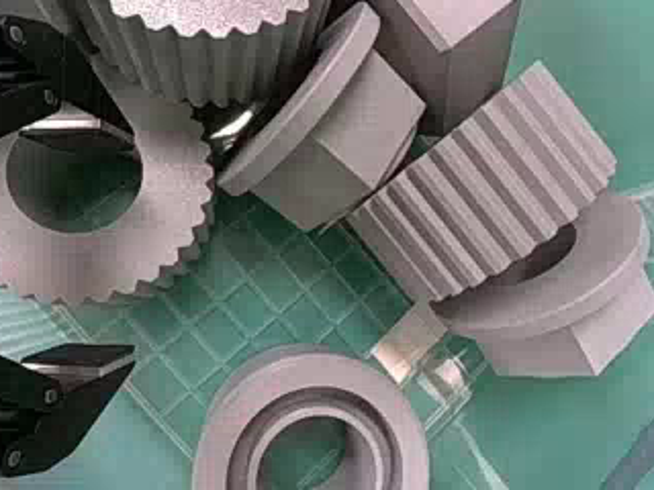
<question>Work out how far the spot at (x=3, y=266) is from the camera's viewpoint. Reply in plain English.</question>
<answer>The distance from the camera to the spot at (x=3, y=266) is 19.0 cm.</answer>
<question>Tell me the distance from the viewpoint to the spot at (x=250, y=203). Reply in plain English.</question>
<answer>From the lens, the spot at (x=250, y=203) is about 25.8 cm away.</answer>
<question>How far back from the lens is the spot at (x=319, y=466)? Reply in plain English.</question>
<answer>The scene depth at the spot at (x=319, y=466) is 24.8 cm.</answer>
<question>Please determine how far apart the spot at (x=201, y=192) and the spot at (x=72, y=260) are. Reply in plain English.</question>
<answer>As the crow flies, the spot at (x=201, y=192) to the spot at (x=72, y=260) is 6.5 cm.</answer>
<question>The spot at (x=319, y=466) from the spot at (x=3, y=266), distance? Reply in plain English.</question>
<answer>Measured in 3D, the distance from the spot at (x=319, y=466) to the spot at (x=3, y=266) is 19.0 cm.</answer>
